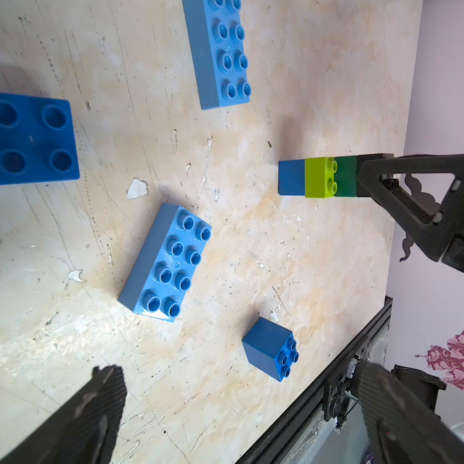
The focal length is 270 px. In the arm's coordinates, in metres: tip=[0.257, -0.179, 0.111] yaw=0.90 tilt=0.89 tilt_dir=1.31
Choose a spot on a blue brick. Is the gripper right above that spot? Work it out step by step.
Blue brick: at (24, 133)
Spot straight below the gripper: (117, 304)
Error right in the picture ≈ -0.038 m
Error up in the picture ≈ 0.081 m
Picture right, in the arm's axes = (cos(yaw), sin(yaw)) = (cos(0.90), sin(0.90)) = (0.622, 0.783)
Picture up, in the arm's axes = (-sin(yaw), cos(yaw)) = (-0.783, 0.622)
Move = error right × picture right + error up × picture up = -0.038 × (0.622, 0.783) + 0.081 × (-0.783, 0.622) = (-0.087, 0.021) m
Goal = tip + move = (0.257, -0.179) + (-0.087, 0.021) = (0.170, -0.158) m
Length of the move = √((-0.087)² + 0.021²) = 0.089 m
Lined up (within 0.02 m)? 0.089 ≥ 0.02, so no
